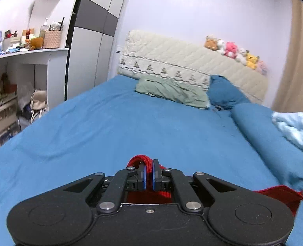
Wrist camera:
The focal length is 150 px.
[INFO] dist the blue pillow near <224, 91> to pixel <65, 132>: 134.7 cm
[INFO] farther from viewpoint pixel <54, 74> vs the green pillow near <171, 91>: The green pillow near <171, 91>
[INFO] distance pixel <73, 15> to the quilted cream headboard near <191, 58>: 113.6 cm
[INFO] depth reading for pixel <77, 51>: 86.3 cm
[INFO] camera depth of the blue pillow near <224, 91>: 126.8 cm
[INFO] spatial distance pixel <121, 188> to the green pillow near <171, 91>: 110.5 cm
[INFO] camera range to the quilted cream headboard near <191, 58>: 133.4 cm
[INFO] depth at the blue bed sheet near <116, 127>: 59.8 cm
